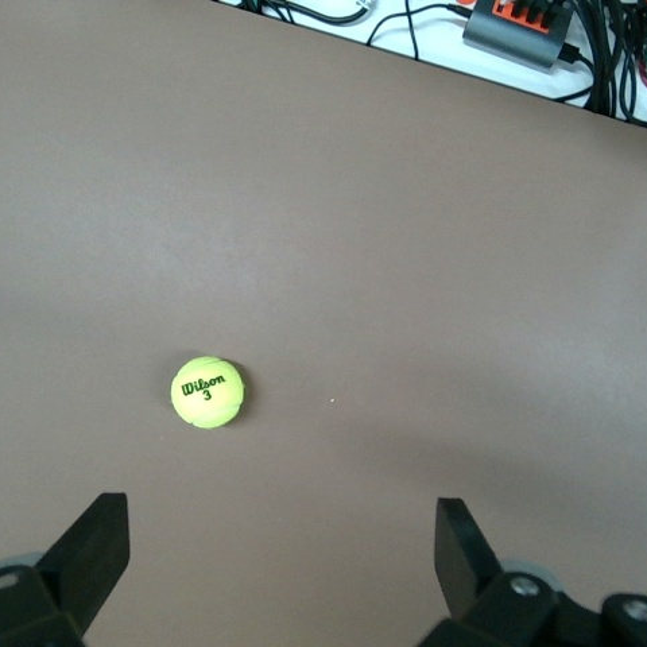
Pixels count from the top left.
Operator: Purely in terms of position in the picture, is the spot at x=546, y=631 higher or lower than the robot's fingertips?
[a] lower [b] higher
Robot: [a] lower
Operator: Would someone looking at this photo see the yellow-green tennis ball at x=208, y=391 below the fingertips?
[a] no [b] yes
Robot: [a] no
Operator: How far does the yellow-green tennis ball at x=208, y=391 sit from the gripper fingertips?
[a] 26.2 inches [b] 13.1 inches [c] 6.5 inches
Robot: [b] 13.1 inches
